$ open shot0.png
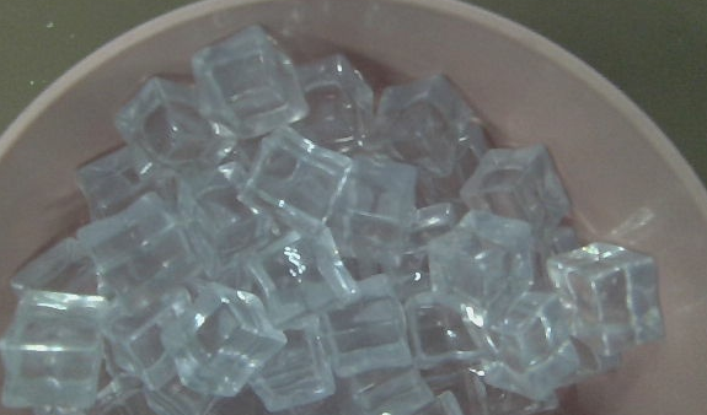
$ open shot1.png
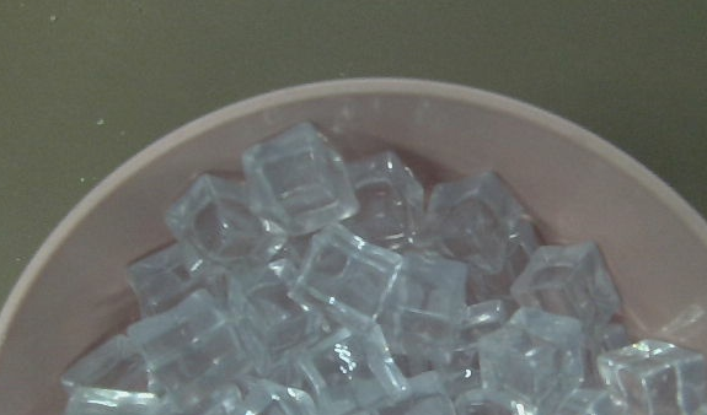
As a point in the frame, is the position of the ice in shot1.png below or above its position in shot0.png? below
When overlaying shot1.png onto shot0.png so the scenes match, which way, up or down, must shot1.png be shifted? up
